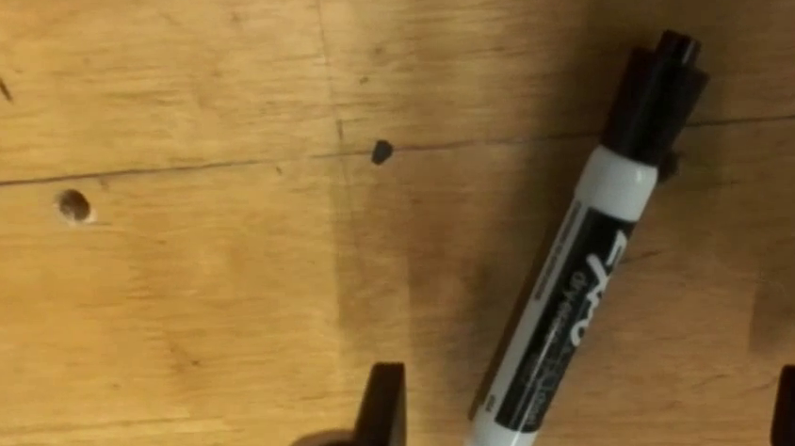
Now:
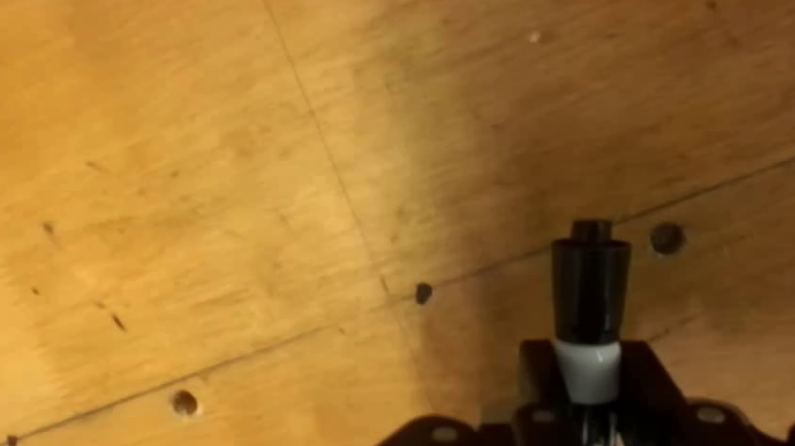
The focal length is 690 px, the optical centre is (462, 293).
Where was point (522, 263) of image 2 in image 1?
[500, 148]
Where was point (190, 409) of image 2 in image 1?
[80, 214]
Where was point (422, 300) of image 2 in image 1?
[378, 160]
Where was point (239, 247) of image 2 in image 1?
[175, 40]
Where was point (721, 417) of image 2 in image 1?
on the gripper
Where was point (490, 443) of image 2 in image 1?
on the gripper
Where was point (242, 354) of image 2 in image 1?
[154, 166]
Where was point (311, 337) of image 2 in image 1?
[241, 168]
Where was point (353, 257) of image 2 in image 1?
[311, 89]
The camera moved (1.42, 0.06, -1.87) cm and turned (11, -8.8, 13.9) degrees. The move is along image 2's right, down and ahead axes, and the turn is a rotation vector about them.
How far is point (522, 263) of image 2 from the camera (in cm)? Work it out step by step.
Match in image 1: (500, 148)
Lens distortion: small
With the camera's turn undone = (500, 148) rotated by (-11, 8.8, -13.9) degrees = (585, 263)
Disparity in x = 585 - 522 = 63 px
Pixels from centre = 585 - 462 = 123 px
Depth = (focal length * move right - pixels from centre * move ahead) / disparity = (690 * 1.42 - 123 * (-1.87)) / 63 = (979.8 - (-230.01)) / 63 = 1209.81 / 63 = 19.2 cm
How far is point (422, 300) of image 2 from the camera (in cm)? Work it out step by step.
Match in image 1: (378, 160)
Lens distortion: small
With the camera's turn undone = (378, 160) rotated by (-11, 8.8, -13.9) degrees = (471, 304)
Disparity in x = 471 - 422 = 49 px
Pixels from centre = 471 - 462 = 9 px
Depth = (focal length * move right - pixels from centre * move ahead) / disparity = (690 * 1.42 - 9 * (-1.87)) / 49 = (979.8 - (-16.83)) / 49 = 996.63 / 49 = 20.3 cm
